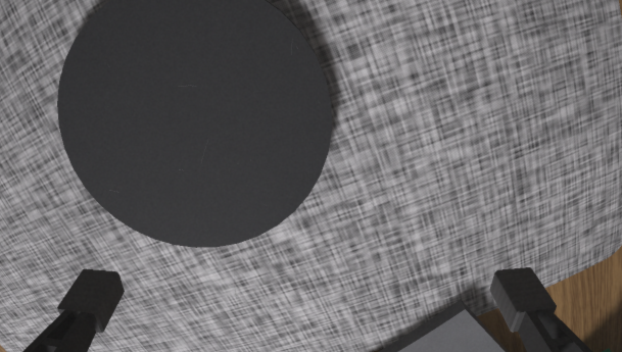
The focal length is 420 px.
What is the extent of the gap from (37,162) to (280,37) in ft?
0.337

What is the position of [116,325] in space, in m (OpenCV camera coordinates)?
(-0.089, 0.070, 0.171)

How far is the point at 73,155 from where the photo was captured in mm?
130

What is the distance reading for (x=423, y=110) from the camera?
0.132 m

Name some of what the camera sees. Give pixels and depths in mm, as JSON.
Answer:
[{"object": "coaster", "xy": [194, 111], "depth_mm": 125}]

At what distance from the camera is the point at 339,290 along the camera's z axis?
6.40 inches

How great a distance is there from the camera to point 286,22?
11.5cm

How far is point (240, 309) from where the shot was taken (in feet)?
0.545

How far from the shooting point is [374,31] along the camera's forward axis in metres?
0.121

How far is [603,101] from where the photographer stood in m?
0.131

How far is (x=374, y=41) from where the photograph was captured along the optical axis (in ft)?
0.400

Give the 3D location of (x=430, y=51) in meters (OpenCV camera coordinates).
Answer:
(0.038, -0.039, 0.123)
